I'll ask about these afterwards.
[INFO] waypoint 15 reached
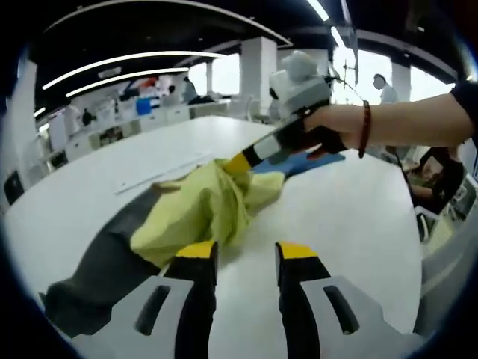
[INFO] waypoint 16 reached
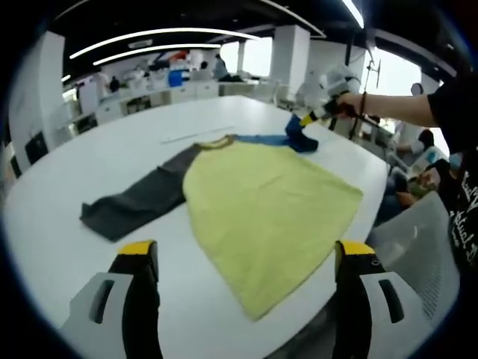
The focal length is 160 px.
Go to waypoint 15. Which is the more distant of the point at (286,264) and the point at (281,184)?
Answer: My answer is the point at (281,184).
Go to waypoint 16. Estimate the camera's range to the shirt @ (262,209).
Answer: Somewhere near 28.2 cm.
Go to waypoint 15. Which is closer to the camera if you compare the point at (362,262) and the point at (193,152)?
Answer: Should be the point at (362,262).
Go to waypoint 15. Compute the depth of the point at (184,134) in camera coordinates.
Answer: I'd say 65.9 cm.
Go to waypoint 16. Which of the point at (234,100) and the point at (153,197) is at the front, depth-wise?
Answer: The point at (153,197), it seems.
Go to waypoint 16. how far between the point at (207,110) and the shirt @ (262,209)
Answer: I get 70.2 cm.
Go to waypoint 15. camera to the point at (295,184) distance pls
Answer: It's roughly 31.7 cm from the lens.
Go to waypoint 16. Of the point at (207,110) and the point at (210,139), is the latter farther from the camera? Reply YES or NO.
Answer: NO
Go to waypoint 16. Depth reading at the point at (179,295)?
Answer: The camera is 15.0 cm from the point at (179,295).
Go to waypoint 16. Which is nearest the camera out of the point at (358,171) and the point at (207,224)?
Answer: The point at (207,224) is nearer the lens.
